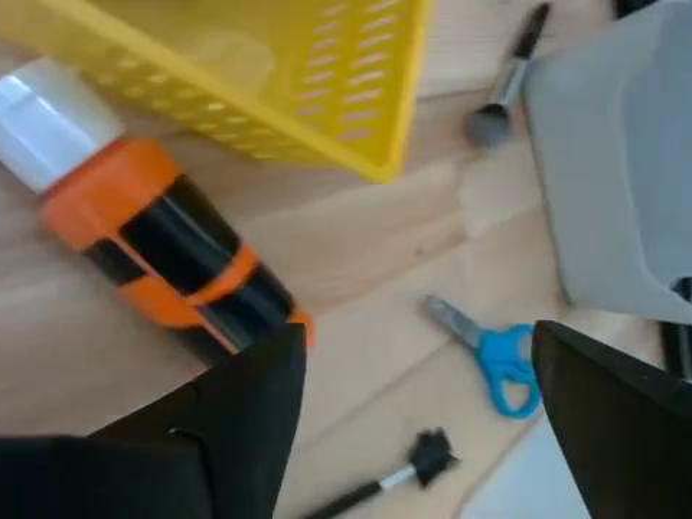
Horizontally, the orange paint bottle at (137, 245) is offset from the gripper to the left.
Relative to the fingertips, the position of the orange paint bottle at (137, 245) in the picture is higher.
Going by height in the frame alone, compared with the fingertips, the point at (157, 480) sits lower.
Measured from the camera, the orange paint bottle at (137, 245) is 11.3 cm away.
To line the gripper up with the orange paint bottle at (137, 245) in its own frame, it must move 2.1 cm up.
